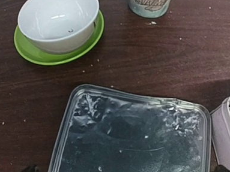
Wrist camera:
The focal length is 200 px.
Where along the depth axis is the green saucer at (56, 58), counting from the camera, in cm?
28.8 cm

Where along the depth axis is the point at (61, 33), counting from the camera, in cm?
30.7 cm

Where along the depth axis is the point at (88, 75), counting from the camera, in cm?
28.9 cm

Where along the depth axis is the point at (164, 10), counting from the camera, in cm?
33.3 cm

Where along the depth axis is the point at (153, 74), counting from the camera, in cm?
28.9 cm

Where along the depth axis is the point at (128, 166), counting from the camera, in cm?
23.1 cm

